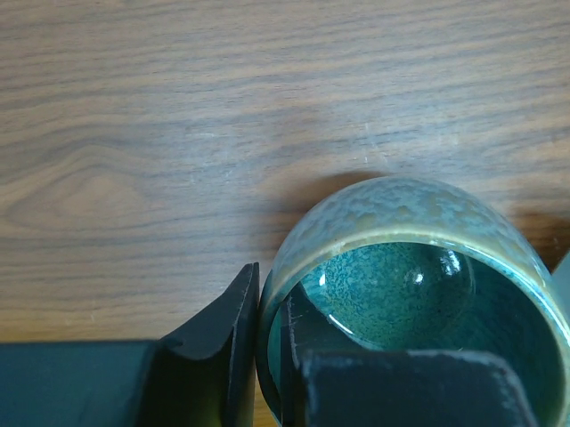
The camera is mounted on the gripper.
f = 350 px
distance camera the spot at pixel (x=89, y=108) 17.6 centimeters
Compute the depth of the spot at pixel (x=307, y=171) in camera coordinates. 18.0 centimeters
between the spot at pixel (x=310, y=67) and the spot at pixel (x=83, y=327) which is further from camera The spot at pixel (x=83, y=327)
Depth to the spot at pixel (x=431, y=163), please. 17.8 centimeters
What is the distance between the camera and the spot at pixel (x=101, y=43)? 17.0 centimeters
Range to the spot at pixel (x=160, y=197)? 18.4 centimeters
